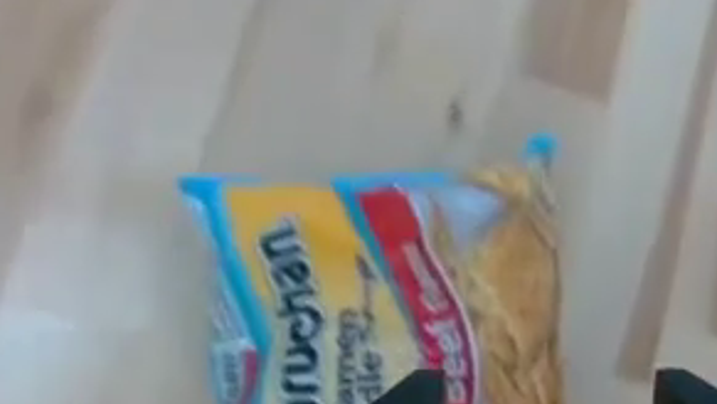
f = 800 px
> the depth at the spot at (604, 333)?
11.4 in
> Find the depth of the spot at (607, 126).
12.1 in
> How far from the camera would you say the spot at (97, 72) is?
11.1 in
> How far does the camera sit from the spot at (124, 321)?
10.6 in
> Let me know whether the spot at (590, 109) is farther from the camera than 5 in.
yes
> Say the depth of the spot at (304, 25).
11.7 in
